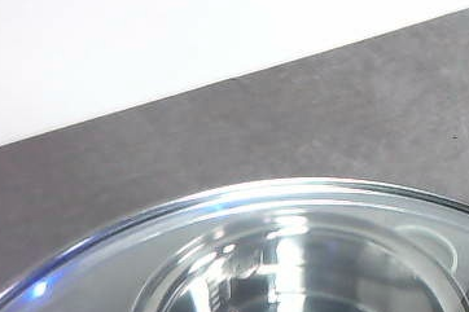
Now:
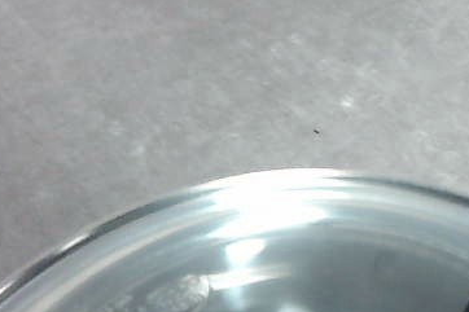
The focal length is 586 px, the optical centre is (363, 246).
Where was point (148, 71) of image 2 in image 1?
[224, 159]
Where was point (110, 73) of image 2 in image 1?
[202, 159]
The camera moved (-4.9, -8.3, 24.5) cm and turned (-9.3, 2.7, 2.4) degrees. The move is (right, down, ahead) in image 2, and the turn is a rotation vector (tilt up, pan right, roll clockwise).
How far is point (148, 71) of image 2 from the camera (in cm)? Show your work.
Match in image 1: (224, 159)
Lens distortion: small
Without the rotation = (224, 159) rotated by (9.3, -2.7, -2.4) degrees = (183, 64)
Disparity in x = 183 − 148 = 35 px
Pixels from centre = 183 − 363 = -180 px
Depth = (focal length × move right − pixels from centre × move ahead) ÷ disparity = (586 × (-4.9) − (-180) × 24.5) ÷ 35 = (-2871.4 − (-4410)) ÷ 35 = 1538.6 ÷ 35 = 44.0 cm
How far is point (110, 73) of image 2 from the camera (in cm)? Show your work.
Match in image 1: (202, 159)
Lens distortion: small
Without the rotation = (202, 159) rotated by (9.3, -2.7, -2.4) degrees = (159, 64)
Disparity in x = 159 − 110 = 49 px
Pixels from centre = 159 − 363 = -204 px
Depth = (focal length × move right − pixels from centre × move ahead) ÷ disparity = (586 × (-4.9) − (-204) × 24.5) ÷ 49 = (-2871.4 − (-4998)) ÷ 49 = 2126.6 ÷ 49 = 43.4 cm
